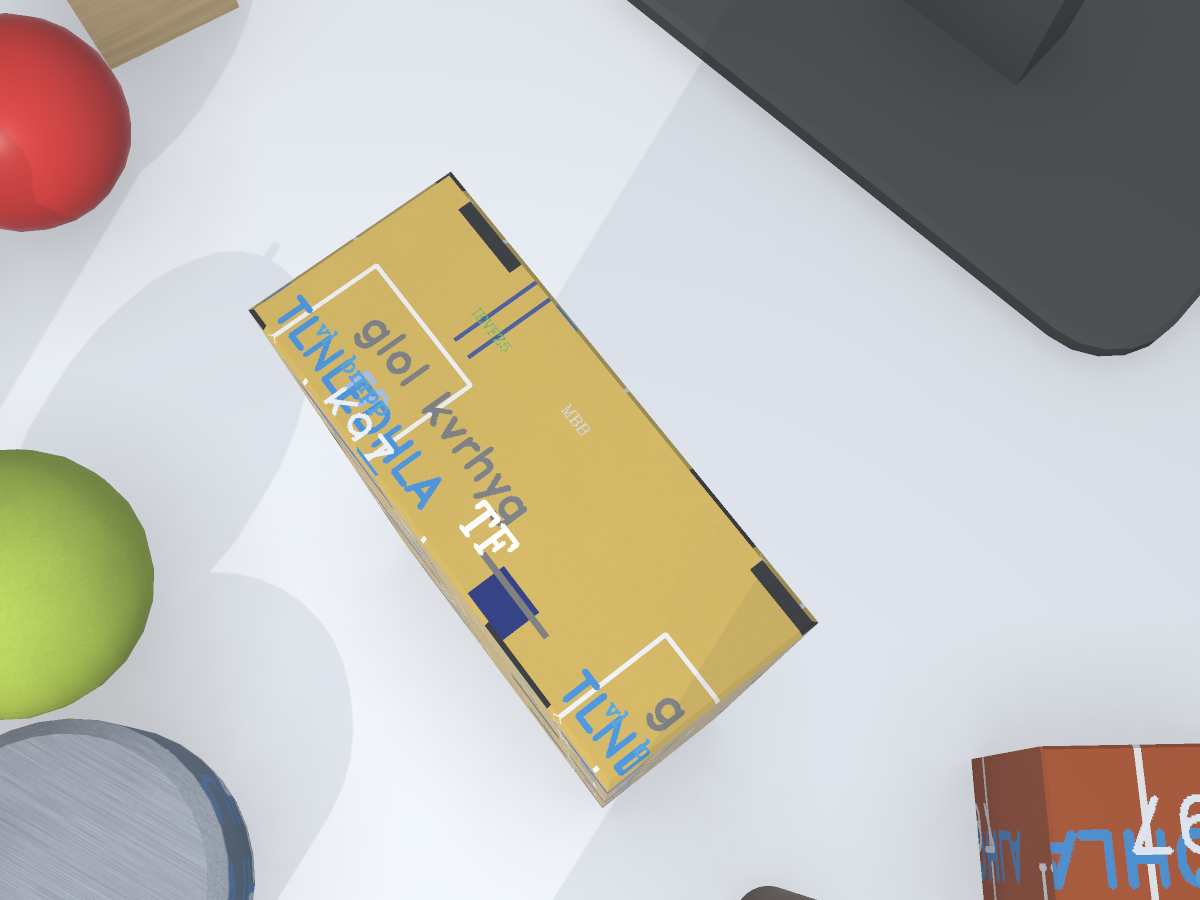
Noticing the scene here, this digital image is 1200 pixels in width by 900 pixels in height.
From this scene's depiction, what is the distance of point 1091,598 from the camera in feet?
1.27

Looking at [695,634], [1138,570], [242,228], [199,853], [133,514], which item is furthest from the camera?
[242,228]

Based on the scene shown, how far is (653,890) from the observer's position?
36.5cm

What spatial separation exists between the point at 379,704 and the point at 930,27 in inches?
10.42

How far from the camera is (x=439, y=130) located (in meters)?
0.43

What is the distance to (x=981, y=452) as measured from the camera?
0.40 meters

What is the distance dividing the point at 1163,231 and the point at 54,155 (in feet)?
1.05

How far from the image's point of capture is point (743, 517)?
1.288ft

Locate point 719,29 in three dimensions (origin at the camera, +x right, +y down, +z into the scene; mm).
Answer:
(37, -131, 424)

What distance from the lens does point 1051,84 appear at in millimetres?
419

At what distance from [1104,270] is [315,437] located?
0.780ft

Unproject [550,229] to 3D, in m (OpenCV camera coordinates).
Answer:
(-0.015, -0.067, 0.417)

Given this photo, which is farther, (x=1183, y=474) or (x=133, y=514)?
(x=1183, y=474)

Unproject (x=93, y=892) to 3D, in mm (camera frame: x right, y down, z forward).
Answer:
(-123, 108, 331)

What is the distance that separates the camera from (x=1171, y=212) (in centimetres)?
40.8

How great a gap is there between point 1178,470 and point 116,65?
347 millimetres

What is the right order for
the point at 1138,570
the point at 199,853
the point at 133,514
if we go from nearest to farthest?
the point at 199,853 → the point at 133,514 → the point at 1138,570

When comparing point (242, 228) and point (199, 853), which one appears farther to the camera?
point (242, 228)

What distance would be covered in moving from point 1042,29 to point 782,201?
0.09 m

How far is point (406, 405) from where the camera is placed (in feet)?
0.69

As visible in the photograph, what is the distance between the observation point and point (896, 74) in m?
0.42

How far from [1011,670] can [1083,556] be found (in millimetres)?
40
